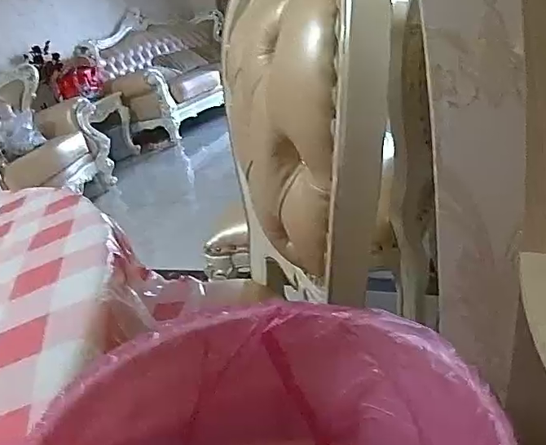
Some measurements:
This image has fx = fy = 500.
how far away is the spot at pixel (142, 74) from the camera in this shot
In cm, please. Around 394.5 centimetres.
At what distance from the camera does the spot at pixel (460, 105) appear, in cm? 27.3 centimetres, roughly.
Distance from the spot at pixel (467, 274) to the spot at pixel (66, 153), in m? Just about 3.078 metres.
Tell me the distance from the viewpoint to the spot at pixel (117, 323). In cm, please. I'd say 38.8 centimetres.
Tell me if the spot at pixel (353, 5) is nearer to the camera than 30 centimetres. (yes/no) no
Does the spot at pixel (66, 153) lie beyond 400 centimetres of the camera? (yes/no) no
